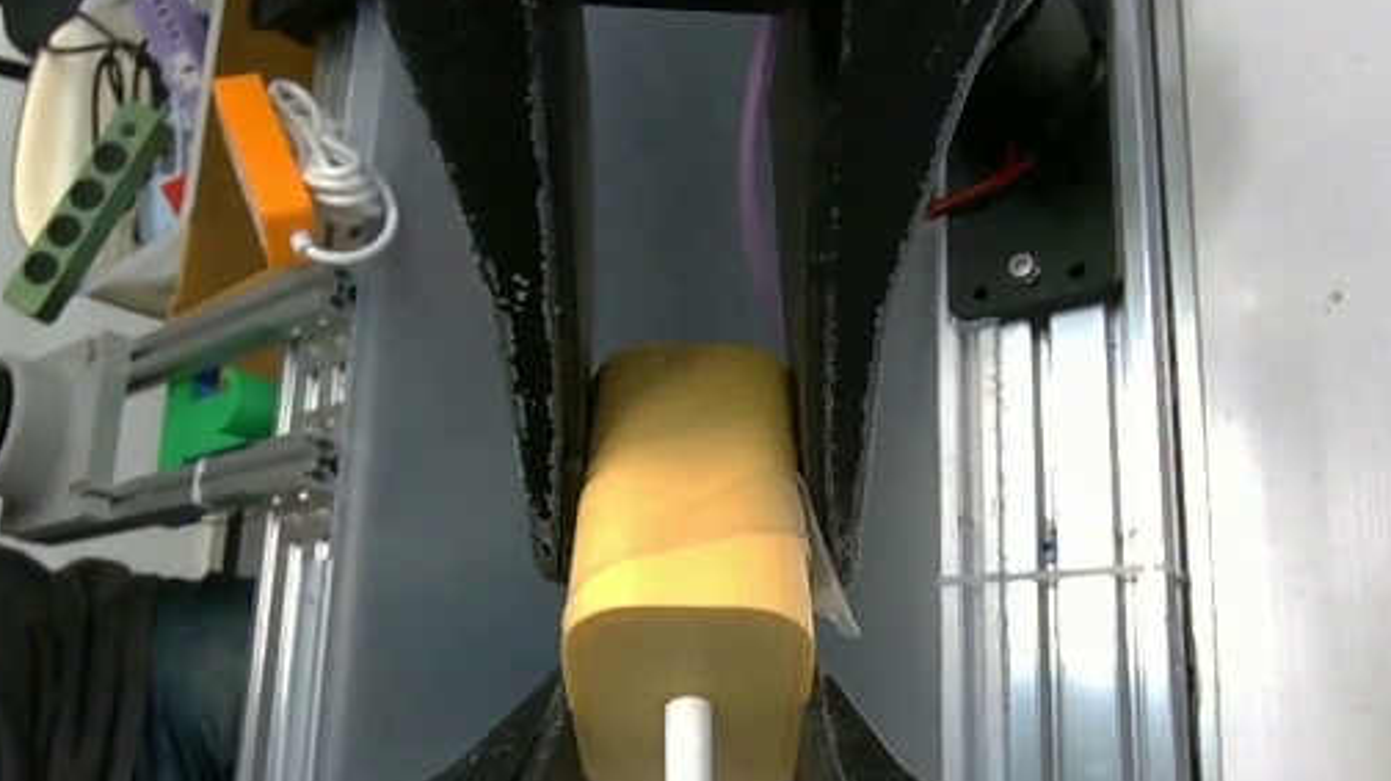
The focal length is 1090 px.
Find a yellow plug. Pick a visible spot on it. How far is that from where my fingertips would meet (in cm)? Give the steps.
Where the fingertips would meet: at (692, 689), depth ~ 14.9 cm
Yellow plug: at (688, 575), depth ~ 11.2 cm
Ahead = object depth - fingertip depth = 11.2 - 14.9 = -3.7 cm
Right of the fingertips ~ 0.1 cm
Down from the fingertips ~ -1.6 cm
Total distance = sqrt(ahead**2 + right**2 + down**2) = sqrt((-3.7)**2 + 0.1**2 + (-1.6)**2) = 4.0 cm
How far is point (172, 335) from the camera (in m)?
0.81
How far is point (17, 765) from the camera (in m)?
0.87
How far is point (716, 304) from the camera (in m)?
0.53
